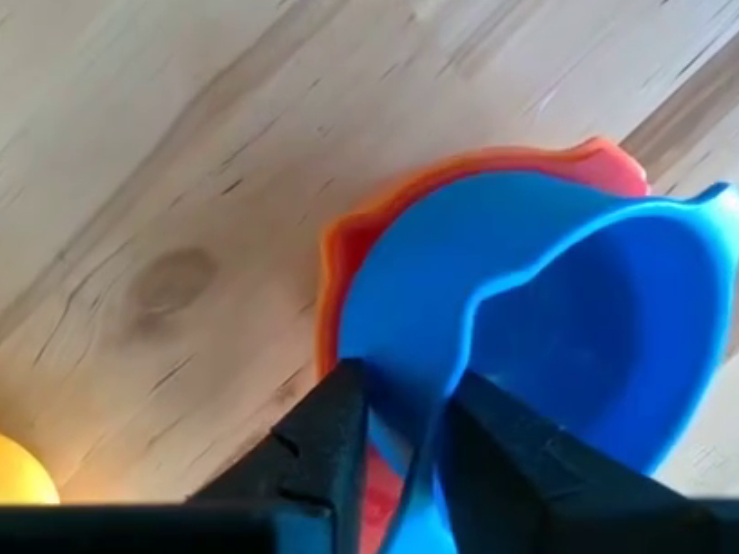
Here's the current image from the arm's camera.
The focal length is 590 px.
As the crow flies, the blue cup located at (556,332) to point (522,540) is 9 centimetres.
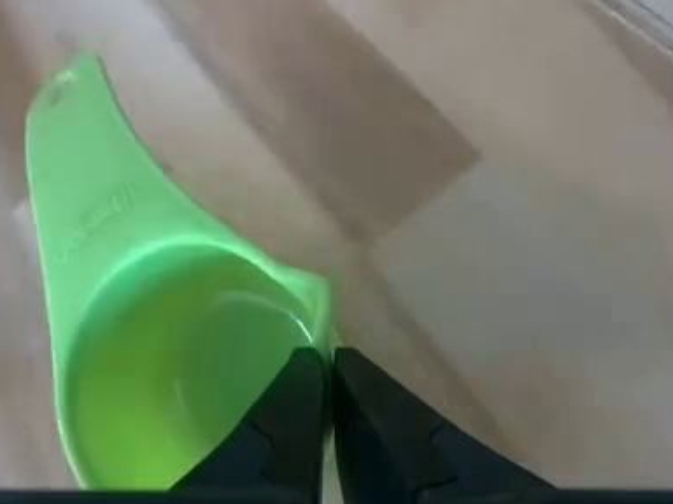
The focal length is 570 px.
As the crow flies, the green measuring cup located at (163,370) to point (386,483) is 8 centimetres.
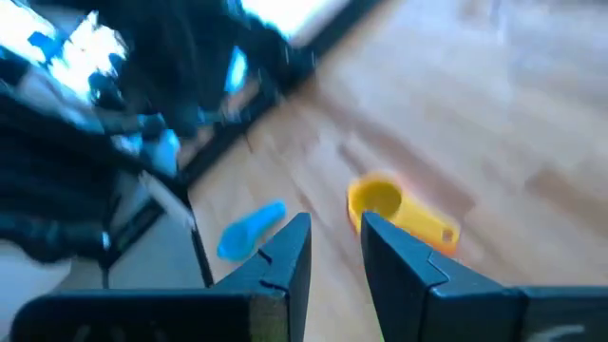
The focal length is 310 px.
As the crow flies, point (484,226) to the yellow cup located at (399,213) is 10 centimetres.
